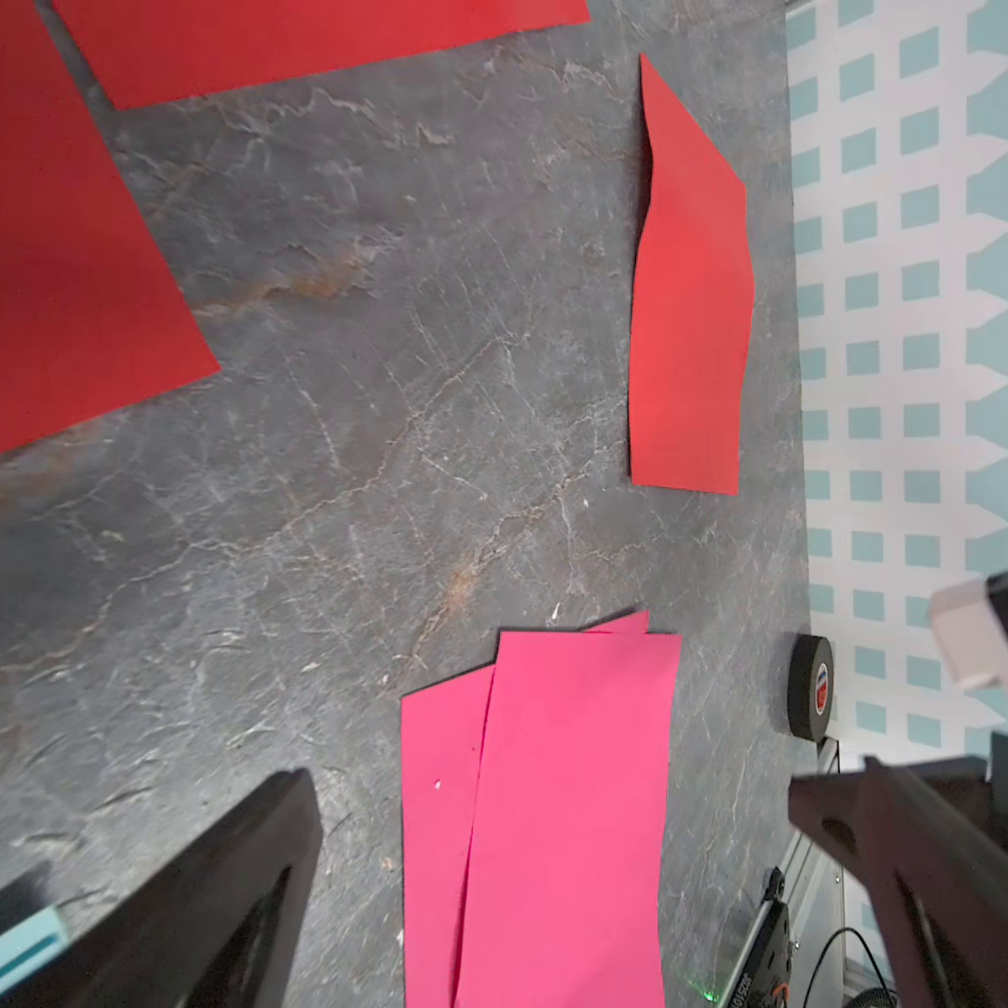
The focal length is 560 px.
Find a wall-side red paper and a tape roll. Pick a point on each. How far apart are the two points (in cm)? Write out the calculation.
Wall-side red paper: pixel (690, 306), depth: about 33.1 cm
Tape roll: pixel (808, 689), depth: about 49.0 cm
Offset in the image plane: about 29.6 cm
Depth offset = 49.0 - 33.1 = 15.9 cm
Total distance = sqrt(offset in the image plane^2 + depth offset^2) = sqrt(29.6^2 + 15.9^2) = 33.6 cm
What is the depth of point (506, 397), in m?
0.215
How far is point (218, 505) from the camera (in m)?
0.136
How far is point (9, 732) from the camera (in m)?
0.108
